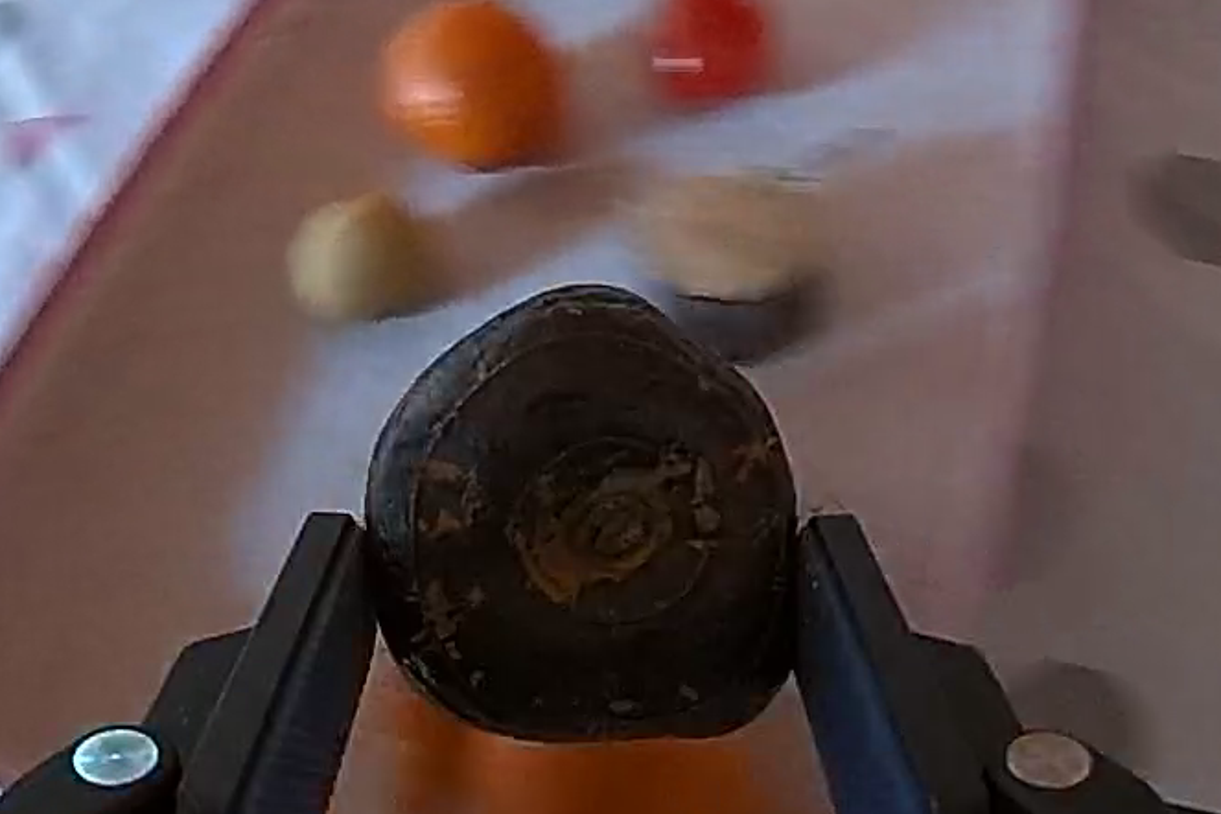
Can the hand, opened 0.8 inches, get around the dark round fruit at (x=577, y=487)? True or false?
false
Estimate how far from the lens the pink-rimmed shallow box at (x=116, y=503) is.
8.8 inches
